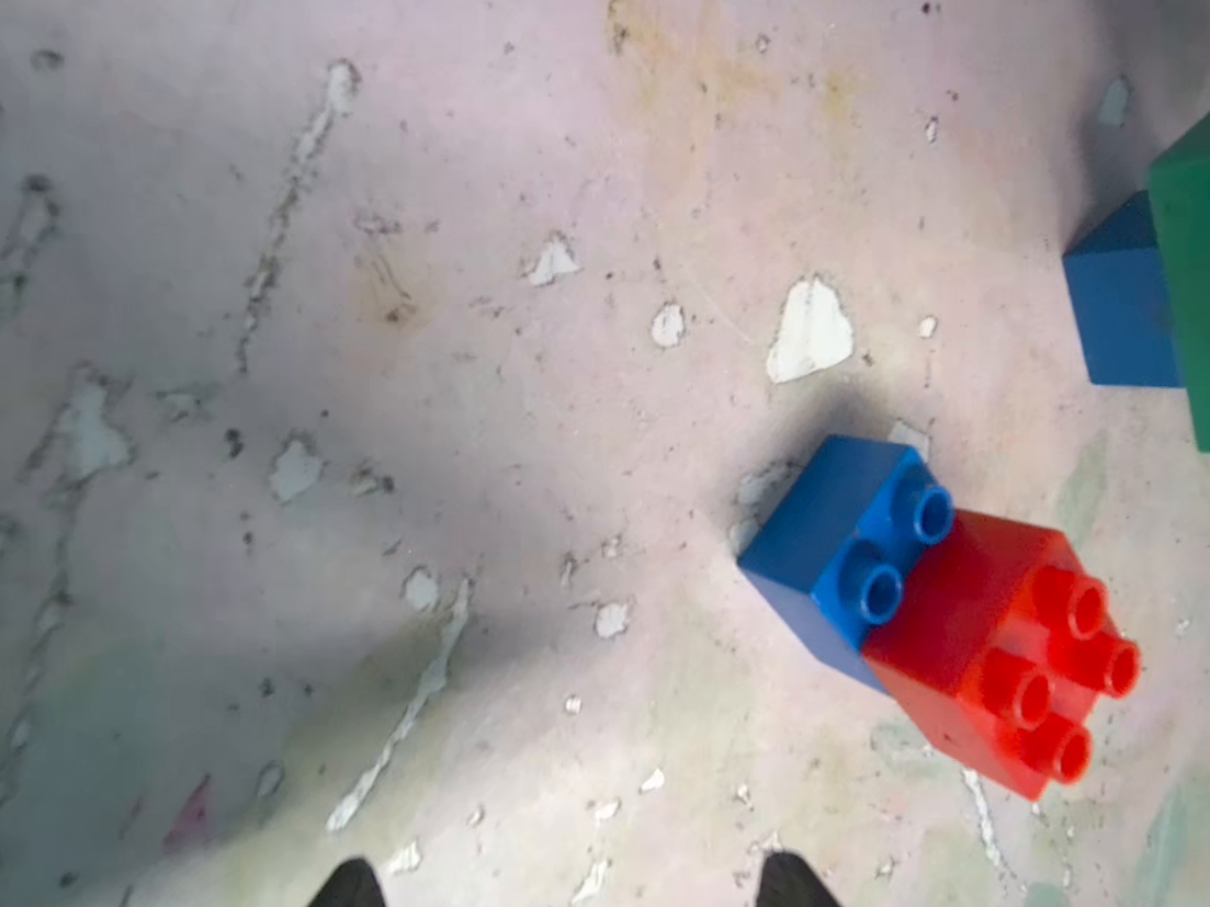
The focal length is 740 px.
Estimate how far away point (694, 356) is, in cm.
12.6
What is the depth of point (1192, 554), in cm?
20.4
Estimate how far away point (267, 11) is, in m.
0.09
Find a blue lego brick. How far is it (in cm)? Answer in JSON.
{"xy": [866, 512], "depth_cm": 12.2}
